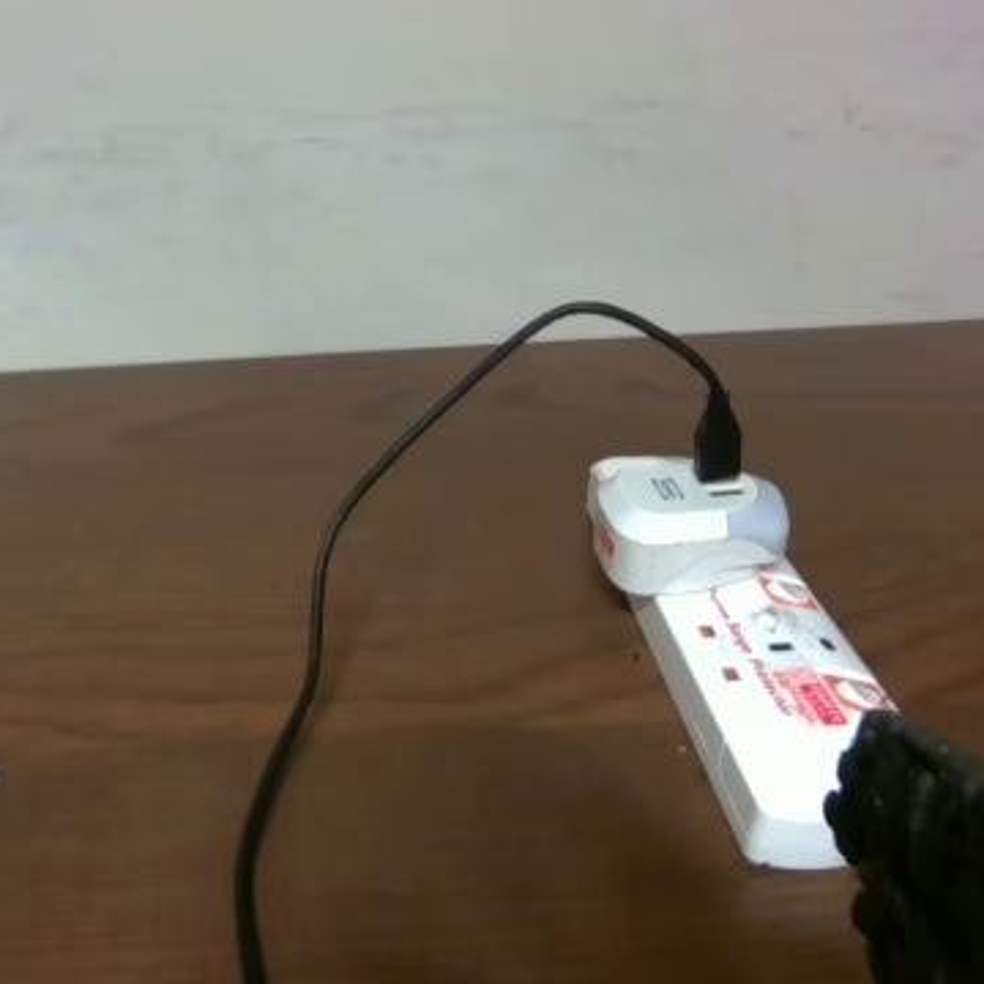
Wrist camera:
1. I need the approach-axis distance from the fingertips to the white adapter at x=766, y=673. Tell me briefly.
Approx. 6.8 inches.
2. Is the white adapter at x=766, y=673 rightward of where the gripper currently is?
Yes.
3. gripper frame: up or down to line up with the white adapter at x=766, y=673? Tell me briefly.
It's down.
